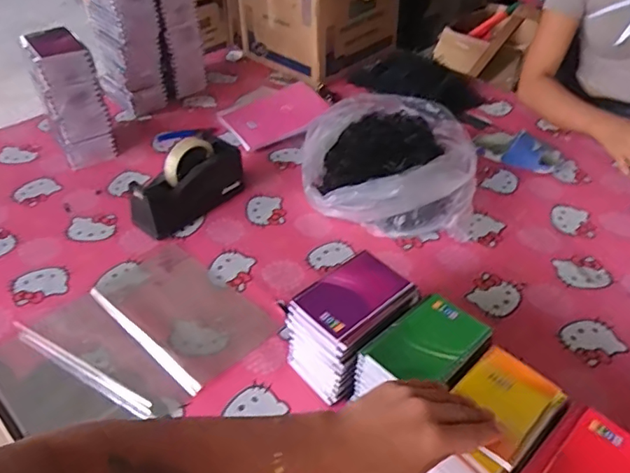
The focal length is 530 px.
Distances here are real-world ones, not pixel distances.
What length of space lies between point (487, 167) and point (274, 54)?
703mm

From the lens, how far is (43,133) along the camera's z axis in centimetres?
122.7

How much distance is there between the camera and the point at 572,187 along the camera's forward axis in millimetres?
1054

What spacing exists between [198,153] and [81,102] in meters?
0.295

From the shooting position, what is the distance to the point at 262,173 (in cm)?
108.1

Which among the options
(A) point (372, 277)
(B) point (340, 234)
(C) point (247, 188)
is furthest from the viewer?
(C) point (247, 188)

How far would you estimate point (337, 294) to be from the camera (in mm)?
648

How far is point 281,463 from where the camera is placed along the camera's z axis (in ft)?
1.403

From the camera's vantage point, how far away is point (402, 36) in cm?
175.5

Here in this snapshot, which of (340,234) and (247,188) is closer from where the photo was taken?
(340,234)

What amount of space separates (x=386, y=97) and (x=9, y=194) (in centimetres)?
77.8

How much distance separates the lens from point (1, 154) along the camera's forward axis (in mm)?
1115

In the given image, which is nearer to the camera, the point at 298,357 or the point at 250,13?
the point at 298,357

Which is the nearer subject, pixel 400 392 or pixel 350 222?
pixel 400 392

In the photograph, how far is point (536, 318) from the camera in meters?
0.800

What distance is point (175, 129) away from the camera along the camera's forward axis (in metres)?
1.185

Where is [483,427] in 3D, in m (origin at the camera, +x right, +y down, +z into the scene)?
(0.144, 0.164, 0.457)

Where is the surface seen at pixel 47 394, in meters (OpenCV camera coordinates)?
(-0.356, 0.210, 0.709)

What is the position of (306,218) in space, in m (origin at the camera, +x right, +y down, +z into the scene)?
(-0.015, -0.032, 0.968)

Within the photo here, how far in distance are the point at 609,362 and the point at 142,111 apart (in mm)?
1102

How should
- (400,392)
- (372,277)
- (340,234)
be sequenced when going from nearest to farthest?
(400,392) < (372,277) < (340,234)

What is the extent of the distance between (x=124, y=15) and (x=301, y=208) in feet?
1.979

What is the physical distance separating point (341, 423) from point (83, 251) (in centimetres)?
65.2
